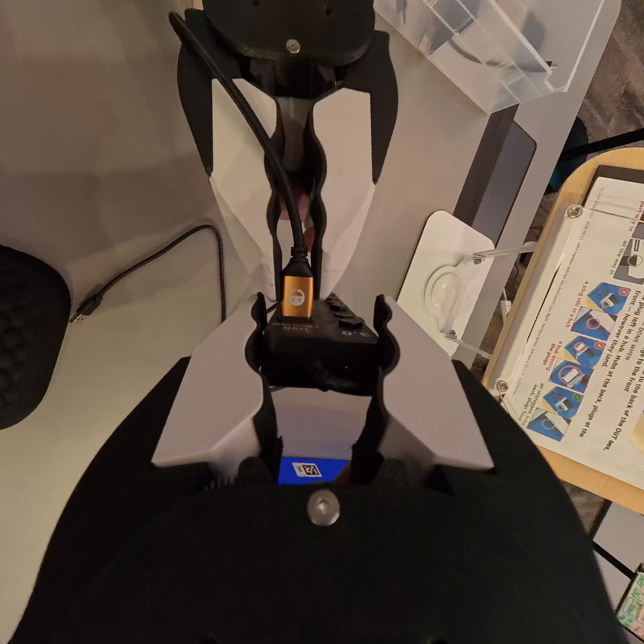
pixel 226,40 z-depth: 4 in
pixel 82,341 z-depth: 12 in
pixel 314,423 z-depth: 17 in
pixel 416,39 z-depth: 13 in
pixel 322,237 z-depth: 4 in
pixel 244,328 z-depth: 4 in
